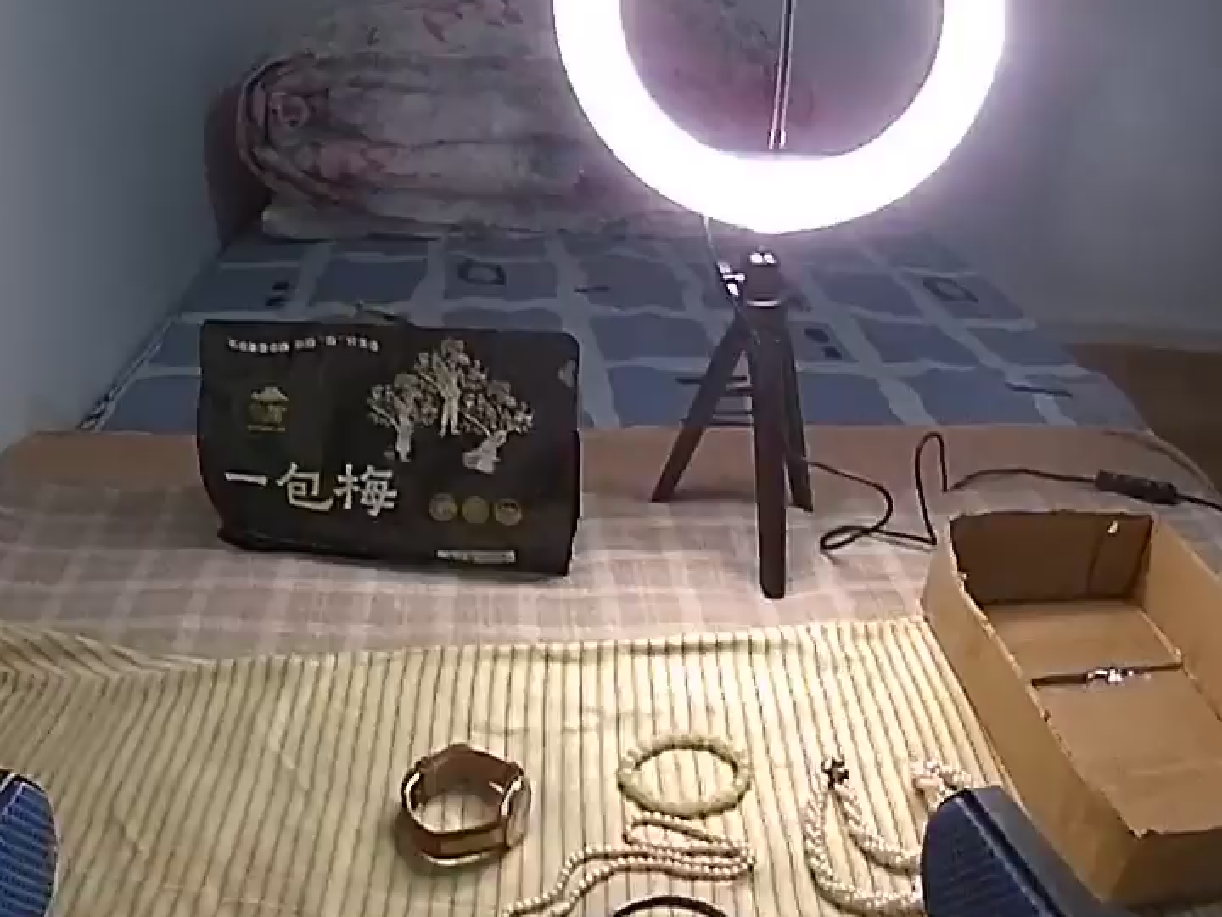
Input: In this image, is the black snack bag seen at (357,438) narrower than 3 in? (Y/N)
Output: N
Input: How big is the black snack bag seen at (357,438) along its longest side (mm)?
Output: ~240 mm
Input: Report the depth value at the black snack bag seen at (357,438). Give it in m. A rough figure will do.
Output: ~0.63 m
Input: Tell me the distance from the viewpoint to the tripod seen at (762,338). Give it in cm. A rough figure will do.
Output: ~61 cm
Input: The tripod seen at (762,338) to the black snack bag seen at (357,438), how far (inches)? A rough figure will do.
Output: ~10 in
